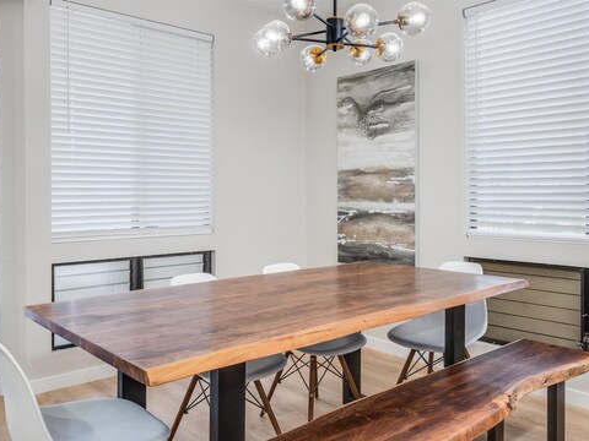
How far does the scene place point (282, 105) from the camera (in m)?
4.59

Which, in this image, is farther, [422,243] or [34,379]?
[422,243]

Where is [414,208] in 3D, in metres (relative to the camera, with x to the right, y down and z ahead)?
(0.94, -0.09, 3.88)

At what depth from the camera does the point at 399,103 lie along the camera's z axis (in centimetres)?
393

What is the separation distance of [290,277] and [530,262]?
1648mm

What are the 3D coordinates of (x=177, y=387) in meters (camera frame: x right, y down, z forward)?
(-0.79, 1.13, 3.35)

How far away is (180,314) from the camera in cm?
181

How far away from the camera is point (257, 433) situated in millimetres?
2681

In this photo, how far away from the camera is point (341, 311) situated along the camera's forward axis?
1.82 metres

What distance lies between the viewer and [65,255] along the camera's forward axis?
3.39 m

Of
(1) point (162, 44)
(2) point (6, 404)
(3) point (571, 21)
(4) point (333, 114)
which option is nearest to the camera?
(2) point (6, 404)

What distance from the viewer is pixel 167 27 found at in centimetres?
380

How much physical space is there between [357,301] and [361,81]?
2.71m

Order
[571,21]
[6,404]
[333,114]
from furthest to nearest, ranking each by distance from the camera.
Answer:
[333,114]
[571,21]
[6,404]

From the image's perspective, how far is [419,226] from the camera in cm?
388

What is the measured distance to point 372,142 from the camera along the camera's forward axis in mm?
4169

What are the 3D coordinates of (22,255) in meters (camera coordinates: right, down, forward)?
(-1.76, 0.23, 3.23)

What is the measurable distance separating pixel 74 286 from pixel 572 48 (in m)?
3.62

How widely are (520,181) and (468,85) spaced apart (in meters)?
0.80

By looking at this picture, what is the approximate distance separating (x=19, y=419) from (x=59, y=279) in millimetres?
2125

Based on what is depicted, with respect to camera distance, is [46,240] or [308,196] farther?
[308,196]

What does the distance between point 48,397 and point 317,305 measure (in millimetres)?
2259

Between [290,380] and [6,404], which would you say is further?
[290,380]
